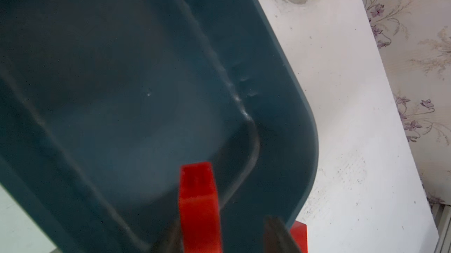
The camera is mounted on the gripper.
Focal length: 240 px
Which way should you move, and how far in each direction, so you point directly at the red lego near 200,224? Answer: 0.9cm left / 0.5cm up
